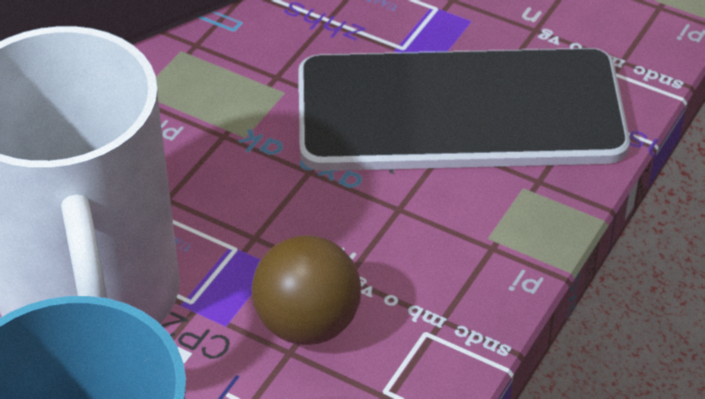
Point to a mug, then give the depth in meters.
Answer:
(89, 193), 0.592 meters

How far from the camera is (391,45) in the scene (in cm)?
78.2

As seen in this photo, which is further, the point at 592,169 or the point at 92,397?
the point at 592,169

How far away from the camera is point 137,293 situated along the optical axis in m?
0.64

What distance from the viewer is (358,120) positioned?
2.411 feet

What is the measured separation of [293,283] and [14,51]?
0.447ft

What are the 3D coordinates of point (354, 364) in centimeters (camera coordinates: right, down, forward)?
(0.1, 6.5, 65.3)

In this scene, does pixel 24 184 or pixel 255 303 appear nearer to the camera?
pixel 24 184

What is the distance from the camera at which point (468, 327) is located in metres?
0.67

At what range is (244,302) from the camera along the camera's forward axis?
0.68 meters

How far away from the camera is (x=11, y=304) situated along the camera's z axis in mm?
647

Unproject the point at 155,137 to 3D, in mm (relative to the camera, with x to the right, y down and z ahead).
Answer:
(-72, -23, 609)

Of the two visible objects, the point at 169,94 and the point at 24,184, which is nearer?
the point at 24,184

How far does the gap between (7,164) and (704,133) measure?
619mm

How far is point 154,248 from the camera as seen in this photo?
25.08 inches

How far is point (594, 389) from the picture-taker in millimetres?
1330

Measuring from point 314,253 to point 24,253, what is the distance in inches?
4.28

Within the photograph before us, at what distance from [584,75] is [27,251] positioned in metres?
0.28
